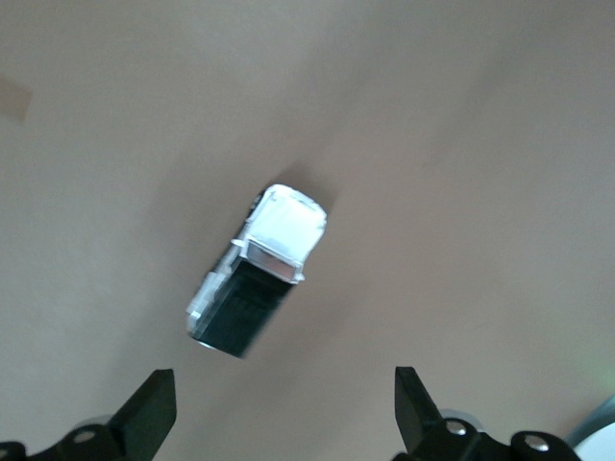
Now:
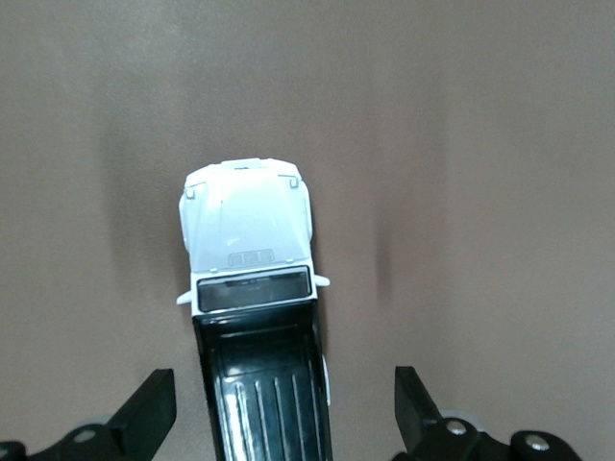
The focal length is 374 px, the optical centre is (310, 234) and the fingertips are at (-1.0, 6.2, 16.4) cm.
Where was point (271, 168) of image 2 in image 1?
[315, 212]
